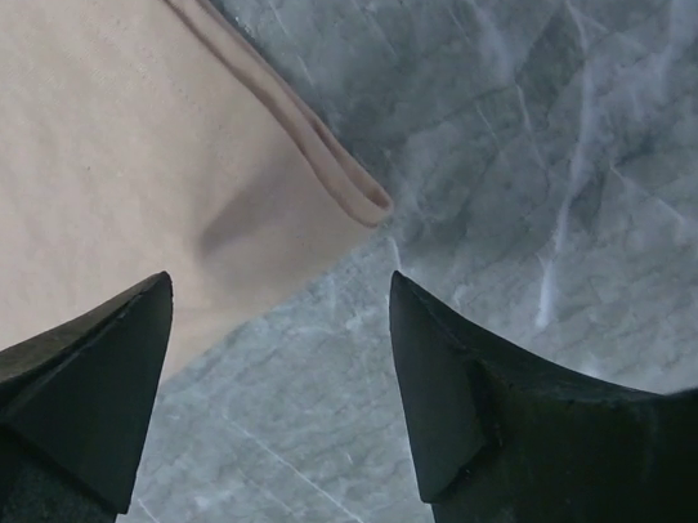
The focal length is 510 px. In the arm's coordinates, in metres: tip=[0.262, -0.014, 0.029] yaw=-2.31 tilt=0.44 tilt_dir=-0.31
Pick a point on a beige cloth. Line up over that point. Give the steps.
Beige cloth: at (84, 137)
Going straight down, the gripper lands at: (292, 254)
Error right in the picture ~ -0.067 m
Error up in the picture ~ 0.036 m
Picture right, in the arm's axes = (cos(yaw), sin(yaw)) = (cos(-2.31), sin(-2.31)) = (-0.674, -0.739)
Picture up, in the arm's axes = (-sin(yaw), cos(yaw)) = (0.739, -0.674)
Move = error right * picture right + error up * picture up = -0.067 * (-0.674, -0.739) + 0.036 * (0.739, -0.674) = (0.072, 0.025) m
Goal = tip + move = (0.262, -0.014) + (0.072, 0.025) = (0.334, 0.011) m
Length of the move = sqrt(0.072**2 + 0.025**2) = 0.076 m
Lined up before moving (within 0.02 m)? 0.076 >= 0.02, so no
